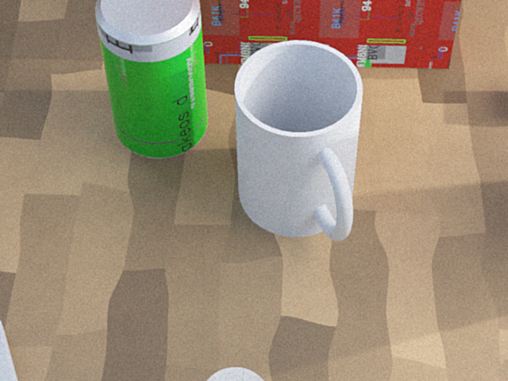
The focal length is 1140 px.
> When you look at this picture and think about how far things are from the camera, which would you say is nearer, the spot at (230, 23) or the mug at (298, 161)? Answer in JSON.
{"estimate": "mug at (298, 161)"}
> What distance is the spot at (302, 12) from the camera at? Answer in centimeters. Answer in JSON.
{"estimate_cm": 80.1}
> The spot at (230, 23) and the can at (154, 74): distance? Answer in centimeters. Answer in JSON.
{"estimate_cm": 11.2}
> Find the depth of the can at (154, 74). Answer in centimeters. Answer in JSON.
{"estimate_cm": 72.2}
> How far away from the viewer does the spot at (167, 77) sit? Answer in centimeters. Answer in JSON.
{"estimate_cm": 72.7}
